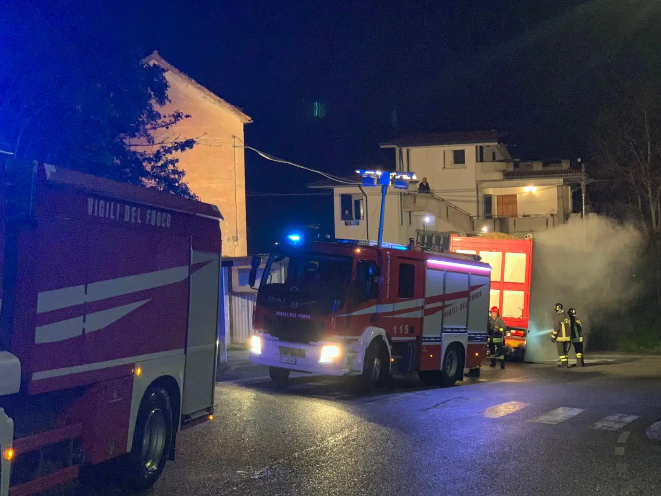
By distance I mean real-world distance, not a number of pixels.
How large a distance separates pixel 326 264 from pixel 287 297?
35.8 inches

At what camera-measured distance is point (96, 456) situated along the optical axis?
6.34m

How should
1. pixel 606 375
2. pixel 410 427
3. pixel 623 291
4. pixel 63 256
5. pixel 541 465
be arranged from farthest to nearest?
pixel 623 291 > pixel 606 375 > pixel 410 427 > pixel 541 465 > pixel 63 256

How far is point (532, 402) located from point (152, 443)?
7.91 m

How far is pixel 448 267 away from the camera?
55.8 feet

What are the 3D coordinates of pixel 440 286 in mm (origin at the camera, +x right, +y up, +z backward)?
(2299, -806, -16582)

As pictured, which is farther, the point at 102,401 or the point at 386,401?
the point at 386,401

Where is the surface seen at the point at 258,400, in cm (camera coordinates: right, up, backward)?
(-114, -242, -1245)

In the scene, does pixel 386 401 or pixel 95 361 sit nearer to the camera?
pixel 95 361

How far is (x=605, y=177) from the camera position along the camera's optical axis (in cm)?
4589

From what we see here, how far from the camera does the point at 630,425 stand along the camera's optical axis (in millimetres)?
11432

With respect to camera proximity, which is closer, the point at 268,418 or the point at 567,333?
the point at 268,418

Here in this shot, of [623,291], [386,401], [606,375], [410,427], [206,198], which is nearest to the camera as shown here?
[410,427]

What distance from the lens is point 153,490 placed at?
23.6ft

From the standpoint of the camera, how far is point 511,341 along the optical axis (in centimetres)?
2216

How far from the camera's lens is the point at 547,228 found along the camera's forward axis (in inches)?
1749

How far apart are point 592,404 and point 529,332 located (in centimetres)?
1056

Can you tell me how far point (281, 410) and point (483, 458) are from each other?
3.75 m

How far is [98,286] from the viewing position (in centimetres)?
632

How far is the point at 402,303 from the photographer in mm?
15148

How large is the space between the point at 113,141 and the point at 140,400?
9413mm

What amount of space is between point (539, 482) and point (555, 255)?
21858 millimetres

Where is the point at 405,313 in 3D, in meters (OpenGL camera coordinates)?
(1.45, -1.26, -15.24)
